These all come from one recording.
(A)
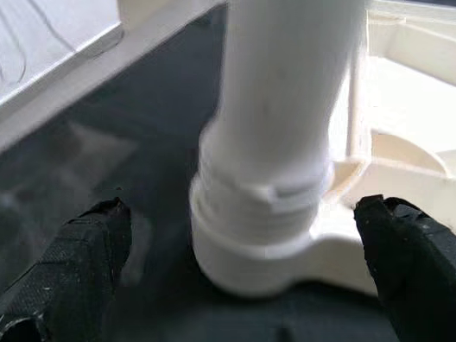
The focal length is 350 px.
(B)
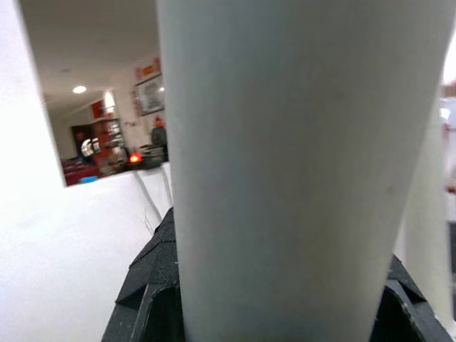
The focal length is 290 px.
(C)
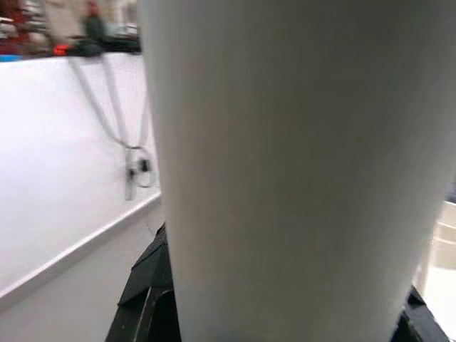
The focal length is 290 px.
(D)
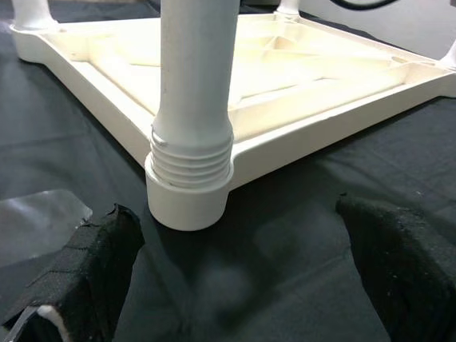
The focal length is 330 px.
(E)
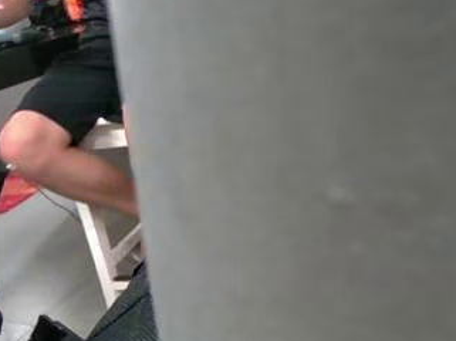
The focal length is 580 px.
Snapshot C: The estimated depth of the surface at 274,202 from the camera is 4.5 cm.
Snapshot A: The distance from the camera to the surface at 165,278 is 14.3 cm.
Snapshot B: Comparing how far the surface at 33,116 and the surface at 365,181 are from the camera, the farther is the surface at 33,116.
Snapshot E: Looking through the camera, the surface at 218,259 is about 5.5 cm away.
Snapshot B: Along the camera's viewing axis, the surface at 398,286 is 6.6 cm out.
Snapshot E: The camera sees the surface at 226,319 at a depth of 5.7 cm.
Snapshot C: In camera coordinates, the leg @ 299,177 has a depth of 4.4 cm.
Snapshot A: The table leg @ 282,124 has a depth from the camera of 9.6 cm.
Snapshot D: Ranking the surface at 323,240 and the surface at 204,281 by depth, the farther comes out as the surface at 323,240.
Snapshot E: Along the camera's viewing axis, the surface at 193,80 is 5.0 cm out.
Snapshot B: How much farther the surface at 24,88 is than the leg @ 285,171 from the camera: 80.1 cm.
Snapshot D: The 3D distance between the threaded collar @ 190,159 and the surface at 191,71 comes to 4.1 cm.
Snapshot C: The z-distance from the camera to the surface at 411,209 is 4.7 cm.
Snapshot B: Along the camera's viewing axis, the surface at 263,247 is 5.4 cm out.
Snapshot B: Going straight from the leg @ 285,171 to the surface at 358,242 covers 2.0 cm.
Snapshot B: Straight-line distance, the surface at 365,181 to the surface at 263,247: 2.2 cm.
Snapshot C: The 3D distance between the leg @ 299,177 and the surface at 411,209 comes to 2.0 cm.
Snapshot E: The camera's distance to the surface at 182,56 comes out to 5.0 cm.
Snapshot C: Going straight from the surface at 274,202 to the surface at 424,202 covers 2.6 cm.
